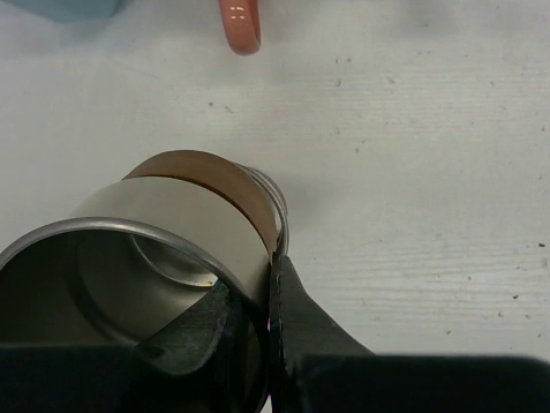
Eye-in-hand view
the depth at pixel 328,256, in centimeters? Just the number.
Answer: 30.8
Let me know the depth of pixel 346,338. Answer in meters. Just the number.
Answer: 0.082
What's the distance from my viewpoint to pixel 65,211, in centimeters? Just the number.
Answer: 32.5
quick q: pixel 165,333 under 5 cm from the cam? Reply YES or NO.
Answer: NO
